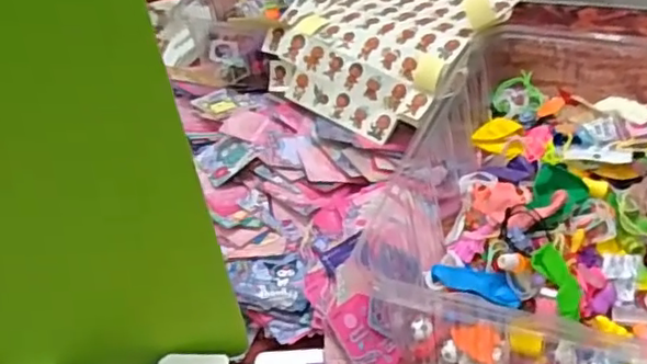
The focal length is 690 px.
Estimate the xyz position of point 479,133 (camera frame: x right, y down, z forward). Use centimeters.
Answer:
(18.1, -5.6, 79.8)

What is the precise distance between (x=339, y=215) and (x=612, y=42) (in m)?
0.37

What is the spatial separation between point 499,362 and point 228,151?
415mm

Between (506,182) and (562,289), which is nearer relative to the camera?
(562,289)

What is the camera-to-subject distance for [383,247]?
0.68m

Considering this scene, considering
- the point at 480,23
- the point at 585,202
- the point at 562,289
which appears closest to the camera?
the point at 562,289

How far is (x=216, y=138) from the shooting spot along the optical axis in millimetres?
877

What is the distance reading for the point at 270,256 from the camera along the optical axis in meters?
0.74

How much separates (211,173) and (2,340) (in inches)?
11.21

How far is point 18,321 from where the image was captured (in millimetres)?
681

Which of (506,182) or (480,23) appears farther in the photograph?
(480,23)

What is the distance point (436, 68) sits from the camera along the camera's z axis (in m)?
0.82

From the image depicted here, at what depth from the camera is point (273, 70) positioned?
93.2cm

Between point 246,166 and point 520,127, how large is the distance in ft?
1.05

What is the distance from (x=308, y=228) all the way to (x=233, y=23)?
373mm

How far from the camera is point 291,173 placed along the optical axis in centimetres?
80.6

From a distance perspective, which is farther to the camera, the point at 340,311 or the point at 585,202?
the point at 585,202

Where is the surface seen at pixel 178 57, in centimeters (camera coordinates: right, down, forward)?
(-22.9, -19.6, 110.7)

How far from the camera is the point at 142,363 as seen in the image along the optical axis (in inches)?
26.25

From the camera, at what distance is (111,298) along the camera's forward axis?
2.197ft

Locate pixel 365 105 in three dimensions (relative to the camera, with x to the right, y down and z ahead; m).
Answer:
(0.053, -0.094, 0.858)

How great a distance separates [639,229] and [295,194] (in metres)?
0.37

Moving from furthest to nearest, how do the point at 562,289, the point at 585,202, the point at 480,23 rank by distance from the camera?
1. the point at 480,23
2. the point at 585,202
3. the point at 562,289
